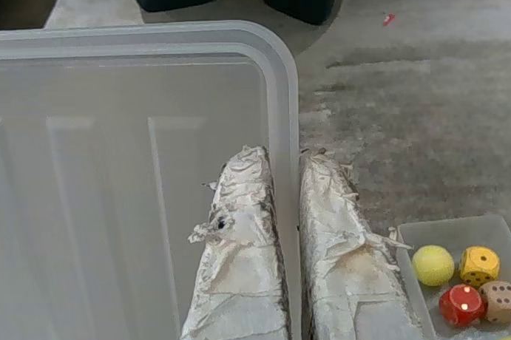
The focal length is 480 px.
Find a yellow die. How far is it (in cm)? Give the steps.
Pixel: (479, 267)
Opposite edges: (479, 246), (479, 287)
Apparent size = 287 − 246 = 41 px
True size ≈ 6.5 cm
Depth = focal length × true size / apparent size = 480 × 6.5 / 41 = 76.1 cm
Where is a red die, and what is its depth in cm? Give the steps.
Pixel: (459, 302)
Opposite edges: (443, 317), (479, 293)
Apparent size = √((479 − 443)² + (317 − 293)²) = 43 px
True size ≈ 6.5 cm
Depth = focal length × true size / apparent size = 480 × 6.5 / 43 = 72.6 cm
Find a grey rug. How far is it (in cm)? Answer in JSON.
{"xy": [479, 103], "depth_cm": 109.3}
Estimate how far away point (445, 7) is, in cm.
136.4
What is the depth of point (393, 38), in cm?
128.0
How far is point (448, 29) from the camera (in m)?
1.29
